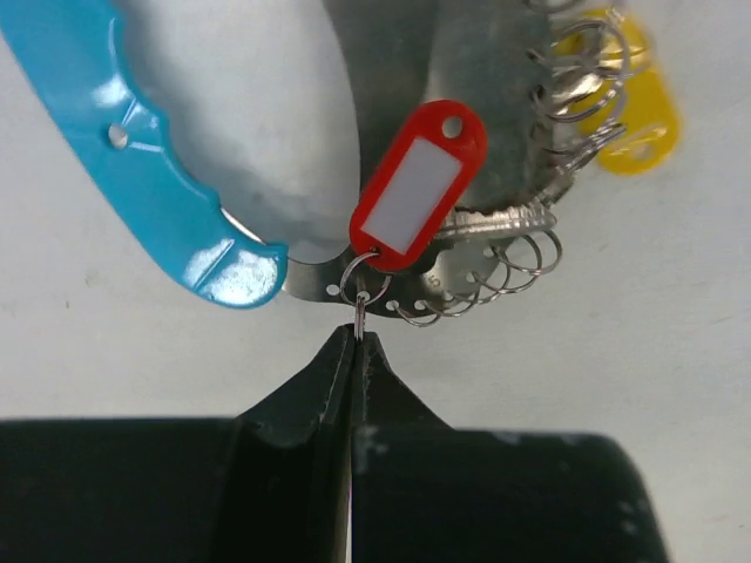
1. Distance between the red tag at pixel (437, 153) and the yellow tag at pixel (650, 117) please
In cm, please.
6.1
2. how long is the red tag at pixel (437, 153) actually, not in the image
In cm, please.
4.5
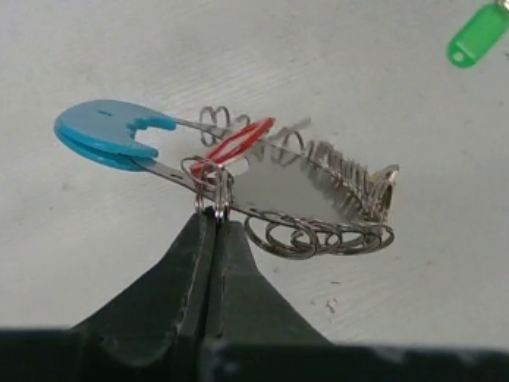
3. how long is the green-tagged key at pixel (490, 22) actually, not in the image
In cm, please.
4.7
